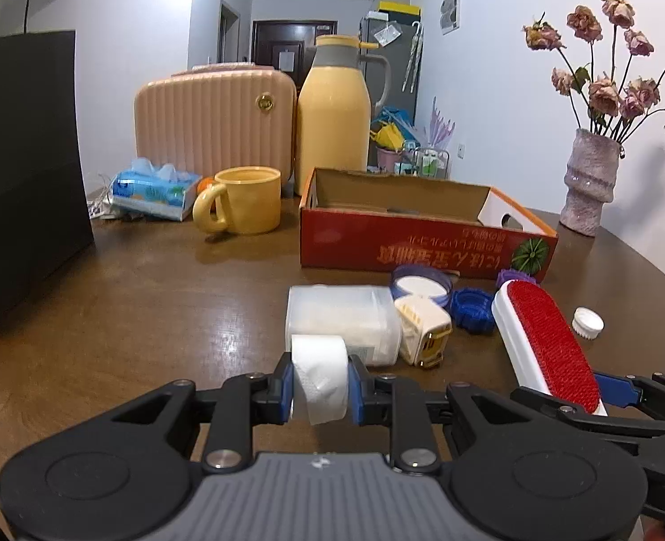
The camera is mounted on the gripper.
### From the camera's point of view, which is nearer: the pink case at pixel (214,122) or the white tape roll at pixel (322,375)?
the white tape roll

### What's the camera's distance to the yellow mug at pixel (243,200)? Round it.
around 0.43m

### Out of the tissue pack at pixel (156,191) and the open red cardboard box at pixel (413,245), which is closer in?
the open red cardboard box

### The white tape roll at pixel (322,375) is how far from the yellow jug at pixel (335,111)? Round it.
around 0.51m

